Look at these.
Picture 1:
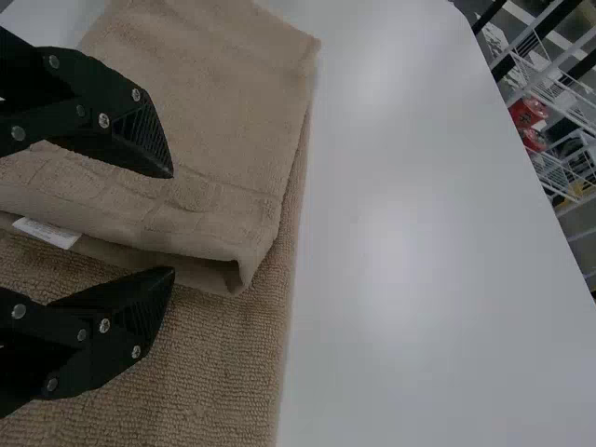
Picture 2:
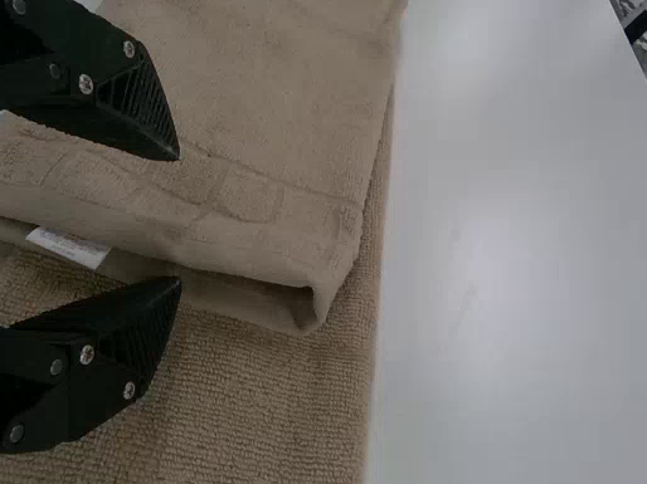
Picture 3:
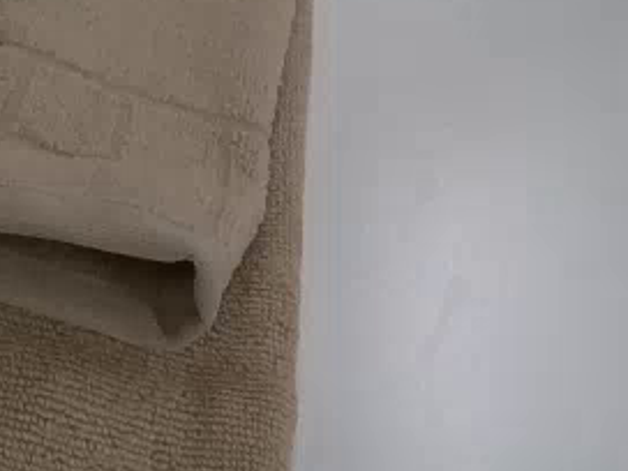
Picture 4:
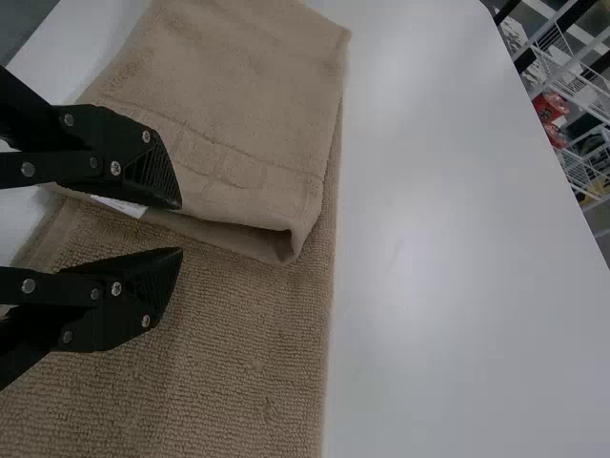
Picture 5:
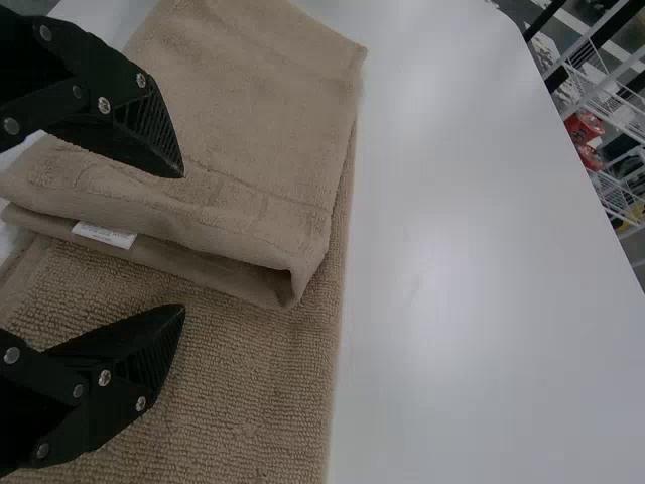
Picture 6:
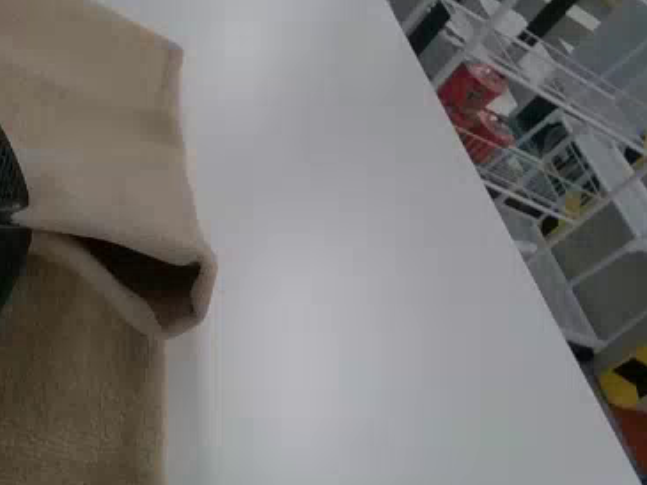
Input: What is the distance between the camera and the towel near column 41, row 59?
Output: About 37.8 centimetres
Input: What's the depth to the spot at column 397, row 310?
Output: About 45.4 centimetres
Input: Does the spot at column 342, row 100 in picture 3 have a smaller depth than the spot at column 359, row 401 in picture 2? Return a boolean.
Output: False
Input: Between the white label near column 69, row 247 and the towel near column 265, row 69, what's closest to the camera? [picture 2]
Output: The white label
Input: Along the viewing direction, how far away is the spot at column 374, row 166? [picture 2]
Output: About 29.5 centimetres
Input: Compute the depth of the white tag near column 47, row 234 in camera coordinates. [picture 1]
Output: About 18.6 centimetres
